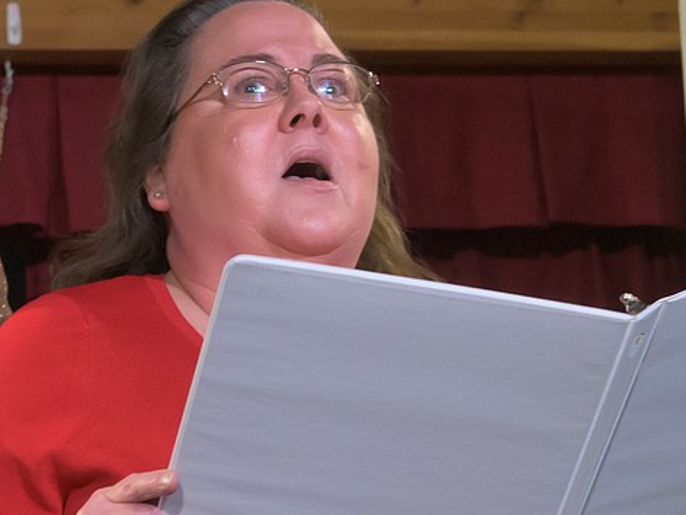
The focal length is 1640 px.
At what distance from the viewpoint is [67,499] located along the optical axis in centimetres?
136

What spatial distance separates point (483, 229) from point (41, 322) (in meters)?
3.20

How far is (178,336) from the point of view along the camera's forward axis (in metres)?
1.47

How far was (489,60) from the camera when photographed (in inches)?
176

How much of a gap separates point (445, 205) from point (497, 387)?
3296 mm

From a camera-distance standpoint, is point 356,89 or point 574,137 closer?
point 356,89

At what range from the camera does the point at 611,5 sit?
14.7ft

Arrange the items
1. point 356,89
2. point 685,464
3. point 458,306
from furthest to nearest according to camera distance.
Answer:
point 356,89
point 685,464
point 458,306

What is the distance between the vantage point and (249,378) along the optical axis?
1.13m

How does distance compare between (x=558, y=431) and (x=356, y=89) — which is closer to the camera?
(x=558, y=431)

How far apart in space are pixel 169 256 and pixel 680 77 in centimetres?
325

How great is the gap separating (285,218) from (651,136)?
3.18 meters

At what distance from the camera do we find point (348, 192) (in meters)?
1.58

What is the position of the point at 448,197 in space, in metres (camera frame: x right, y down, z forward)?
(0.28, -0.16, 4.47)

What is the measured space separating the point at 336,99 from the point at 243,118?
0.10m

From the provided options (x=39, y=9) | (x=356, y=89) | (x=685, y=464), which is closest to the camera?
(x=685, y=464)

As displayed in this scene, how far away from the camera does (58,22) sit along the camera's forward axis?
158 inches

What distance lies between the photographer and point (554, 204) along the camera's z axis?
14.9ft

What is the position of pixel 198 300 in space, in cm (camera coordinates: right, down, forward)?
(-14, 4, 158)

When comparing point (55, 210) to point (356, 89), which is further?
point (55, 210)

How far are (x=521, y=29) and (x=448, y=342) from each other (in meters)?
3.32

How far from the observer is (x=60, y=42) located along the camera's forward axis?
4012 mm

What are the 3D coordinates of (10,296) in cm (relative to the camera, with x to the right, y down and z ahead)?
(-86, 10, 422)
